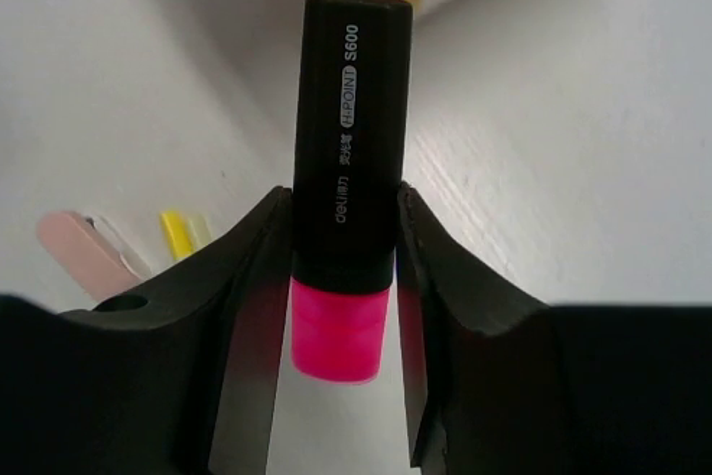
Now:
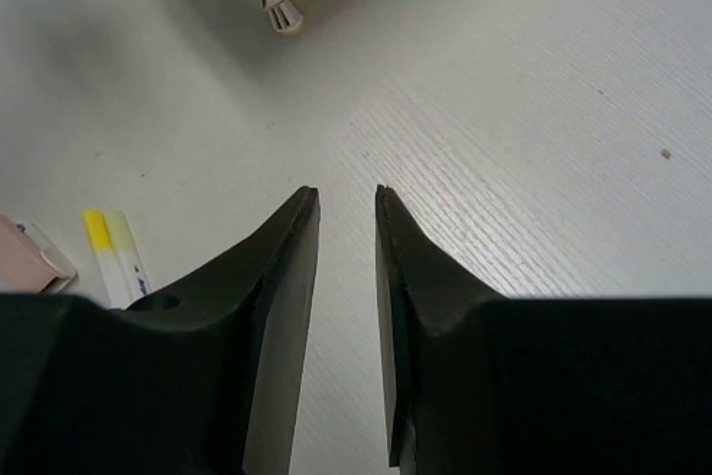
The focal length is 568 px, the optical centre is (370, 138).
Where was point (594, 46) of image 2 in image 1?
[700, 91]
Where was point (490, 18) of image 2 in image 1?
[599, 45]
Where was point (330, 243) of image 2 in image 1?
hidden
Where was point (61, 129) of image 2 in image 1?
[129, 112]
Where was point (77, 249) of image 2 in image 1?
[153, 250]
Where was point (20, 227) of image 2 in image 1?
[91, 222]
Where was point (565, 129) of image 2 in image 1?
[664, 176]
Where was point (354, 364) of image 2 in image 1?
hidden
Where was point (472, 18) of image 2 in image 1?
[581, 42]
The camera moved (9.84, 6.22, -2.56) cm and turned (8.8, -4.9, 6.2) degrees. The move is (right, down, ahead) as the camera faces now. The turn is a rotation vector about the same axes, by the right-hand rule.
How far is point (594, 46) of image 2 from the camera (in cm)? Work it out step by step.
Same point in image 1: (700, 91)
Lens distortion: small
Without the rotation = (700, 91) rotated by (-8.8, 4.9, -6.2) degrees = (764, 138)
Disparity in x = 764 - 594 = 170 px
Pixels from centre = 764 - 370 = 394 px
Depth = (focal length * move right - pixels from centre * move ahead) / disparity = (568 * 9.84 - 394 * (-2.56)) / 170 = (5589.12 - (-1008.64)) / 170 = 6597.76 / 170 = 38.8 cm
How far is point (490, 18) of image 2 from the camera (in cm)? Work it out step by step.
Same point in image 1: (599, 45)
Lens distortion: small
Without the rotation = (599, 45) rotated by (-8.8, 4.9, -6.2) degrees = (646, 104)
Disparity in x = 646 - 490 = 156 px
Pixels from centre = 646 - 370 = 276 px
Depth = (focal length * move right - pixels from centre * move ahead) / disparity = (568 * 9.84 - 276 * (-2.56)) / 156 = (5589.12 - (-706.56)) / 156 = 6295.68 / 156 = 40.4 cm
